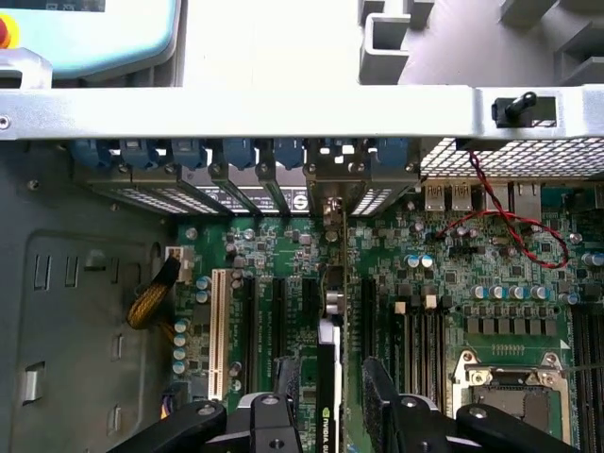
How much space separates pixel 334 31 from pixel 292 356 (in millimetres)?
252

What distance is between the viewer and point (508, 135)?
0.116 meters

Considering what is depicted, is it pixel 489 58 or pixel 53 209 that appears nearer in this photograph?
pixel 53 209

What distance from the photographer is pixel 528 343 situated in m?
0.252

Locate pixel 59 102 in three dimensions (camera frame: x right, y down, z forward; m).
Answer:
(-0.079, -0.042, 0.120)

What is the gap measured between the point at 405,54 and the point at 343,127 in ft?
0.558

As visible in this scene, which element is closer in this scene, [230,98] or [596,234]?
[230,98]

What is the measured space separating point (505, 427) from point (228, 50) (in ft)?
0.984

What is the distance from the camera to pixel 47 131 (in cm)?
12.0

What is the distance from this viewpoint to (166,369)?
0.855ft

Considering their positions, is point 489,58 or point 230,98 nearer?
point 230,98

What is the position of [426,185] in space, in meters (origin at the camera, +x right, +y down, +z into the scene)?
(0.083, -0.030, 0.247)

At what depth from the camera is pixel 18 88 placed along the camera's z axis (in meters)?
0.161

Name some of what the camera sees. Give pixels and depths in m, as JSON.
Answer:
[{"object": "green motherboard", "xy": [453, 275], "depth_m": 0.258}, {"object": "gpu", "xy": [327, 377], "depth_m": 0.183}]

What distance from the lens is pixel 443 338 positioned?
0.825 feet

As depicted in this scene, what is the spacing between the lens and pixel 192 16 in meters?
0.297

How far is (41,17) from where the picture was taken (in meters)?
0.270

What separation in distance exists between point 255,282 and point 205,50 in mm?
189
